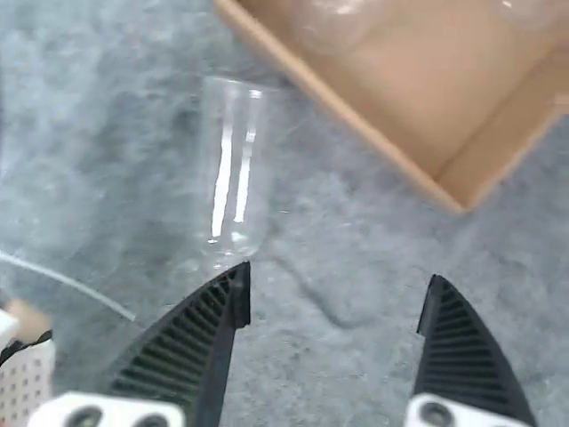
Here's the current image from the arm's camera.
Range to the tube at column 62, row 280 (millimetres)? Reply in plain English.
Along the camera's viewing axis, the tube at column 62, row 280 is 256 millimetres out.
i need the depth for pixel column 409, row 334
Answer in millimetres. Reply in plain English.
The z-distance from the camera to pixel column 409, row 334 is 260 millimetres.
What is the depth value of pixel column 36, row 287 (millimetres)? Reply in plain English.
The camera is separated from pixel column 36, row 287 by 258 millimetres.
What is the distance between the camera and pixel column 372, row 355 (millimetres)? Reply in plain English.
Measured from the camera, pixel column 372, row 355 is 263 millimetres away.
